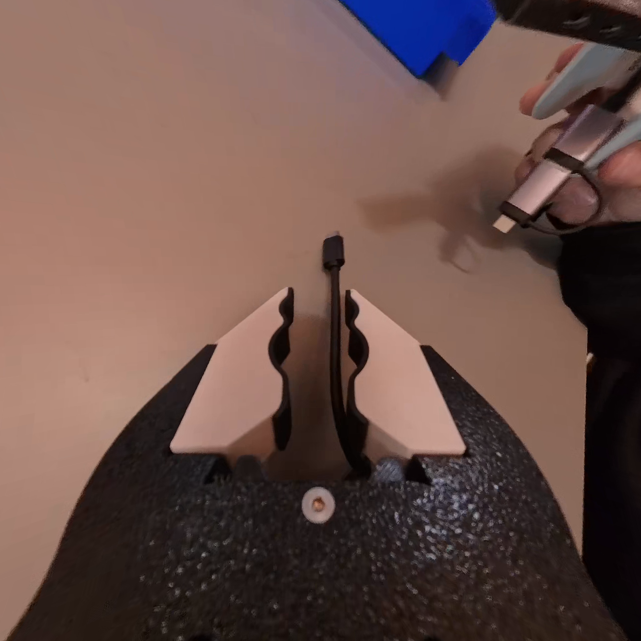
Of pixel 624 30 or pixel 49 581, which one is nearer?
pixel 49 581

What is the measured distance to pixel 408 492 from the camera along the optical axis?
0.052 meters

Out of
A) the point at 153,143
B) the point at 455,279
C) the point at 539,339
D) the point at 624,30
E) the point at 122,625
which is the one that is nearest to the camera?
the point at 122,625

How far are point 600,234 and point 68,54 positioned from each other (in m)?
0.356

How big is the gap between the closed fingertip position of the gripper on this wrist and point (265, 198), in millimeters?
66

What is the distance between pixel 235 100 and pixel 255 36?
2.07 inches

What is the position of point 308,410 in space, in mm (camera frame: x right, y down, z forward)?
(-7, 50, 150)

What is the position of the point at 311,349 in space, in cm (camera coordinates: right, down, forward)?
(-0.5, 1.7, 15.6)

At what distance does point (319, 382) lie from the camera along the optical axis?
0.508 ft

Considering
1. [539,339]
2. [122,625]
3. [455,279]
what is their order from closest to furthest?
[122,625], [455,279], [539,339]

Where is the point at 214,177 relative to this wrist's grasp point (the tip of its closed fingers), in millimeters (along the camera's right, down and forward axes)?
(-59, -65, -4)

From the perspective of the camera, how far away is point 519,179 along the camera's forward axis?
0.191m

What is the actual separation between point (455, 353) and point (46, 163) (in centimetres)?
25.4

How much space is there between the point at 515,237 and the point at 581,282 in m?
0.071

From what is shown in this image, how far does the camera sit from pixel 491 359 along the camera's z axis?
0.690 feet

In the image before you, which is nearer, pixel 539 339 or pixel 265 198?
pixel 265 198

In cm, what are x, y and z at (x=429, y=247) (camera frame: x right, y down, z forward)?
(8.3, -5.5, 20.3)

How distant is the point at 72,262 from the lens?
0.391 feet

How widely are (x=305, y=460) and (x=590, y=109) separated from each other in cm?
21.1

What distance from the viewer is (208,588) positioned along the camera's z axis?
4.1 cm

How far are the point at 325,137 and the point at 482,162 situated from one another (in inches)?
6.16

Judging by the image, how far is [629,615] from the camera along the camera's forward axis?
0.227 metres

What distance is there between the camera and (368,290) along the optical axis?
6.95 inches

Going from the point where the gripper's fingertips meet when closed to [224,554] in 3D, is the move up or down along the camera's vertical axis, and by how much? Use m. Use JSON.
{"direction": "down", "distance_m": 0.053}

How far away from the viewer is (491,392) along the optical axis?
0.205 m

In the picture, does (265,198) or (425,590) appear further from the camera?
(265,198)

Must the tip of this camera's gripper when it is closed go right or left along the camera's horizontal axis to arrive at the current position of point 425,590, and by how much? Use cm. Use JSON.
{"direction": "right", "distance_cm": 1.6}
